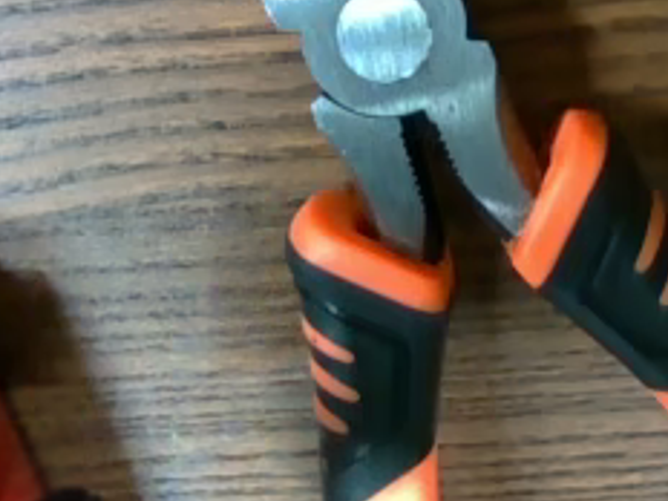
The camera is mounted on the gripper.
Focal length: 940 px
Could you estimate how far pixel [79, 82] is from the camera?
110 mm.
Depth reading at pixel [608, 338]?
93 mm.
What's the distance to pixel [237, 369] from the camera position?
120 mm.
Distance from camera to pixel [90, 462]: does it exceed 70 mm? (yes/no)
Yes.
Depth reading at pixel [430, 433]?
102 mm.
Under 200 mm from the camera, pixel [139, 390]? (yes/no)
Yes.
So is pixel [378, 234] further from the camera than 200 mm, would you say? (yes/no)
No.
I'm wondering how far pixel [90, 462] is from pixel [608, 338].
70 mm.
